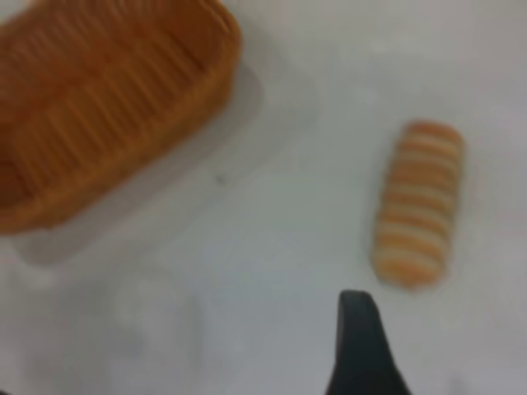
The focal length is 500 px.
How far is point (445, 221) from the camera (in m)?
0.394
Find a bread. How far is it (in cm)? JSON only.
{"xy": [418, 216], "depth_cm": 39.5}
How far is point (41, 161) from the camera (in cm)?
51.1
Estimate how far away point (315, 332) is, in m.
0.416
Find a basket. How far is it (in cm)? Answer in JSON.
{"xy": [108, 108], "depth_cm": 52.0}
